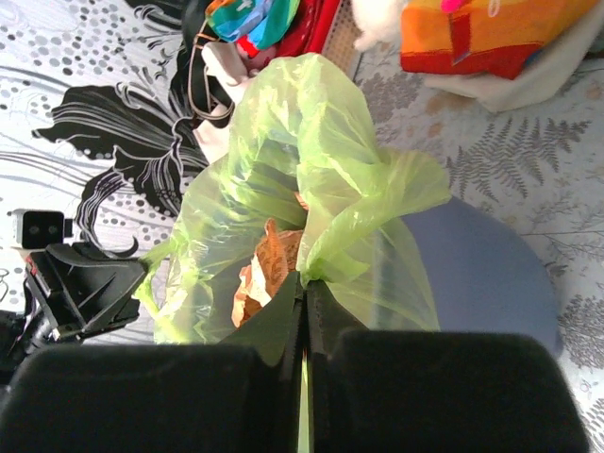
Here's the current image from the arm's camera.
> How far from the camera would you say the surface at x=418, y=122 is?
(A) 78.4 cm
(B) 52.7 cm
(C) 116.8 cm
(B)
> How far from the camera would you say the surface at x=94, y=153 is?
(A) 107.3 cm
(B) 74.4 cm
(B)
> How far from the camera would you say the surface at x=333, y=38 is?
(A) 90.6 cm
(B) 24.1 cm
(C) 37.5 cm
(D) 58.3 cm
(D)
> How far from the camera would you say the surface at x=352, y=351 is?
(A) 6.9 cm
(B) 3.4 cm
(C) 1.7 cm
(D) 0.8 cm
(B)
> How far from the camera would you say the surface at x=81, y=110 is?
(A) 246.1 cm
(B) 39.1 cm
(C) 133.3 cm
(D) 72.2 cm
(D)
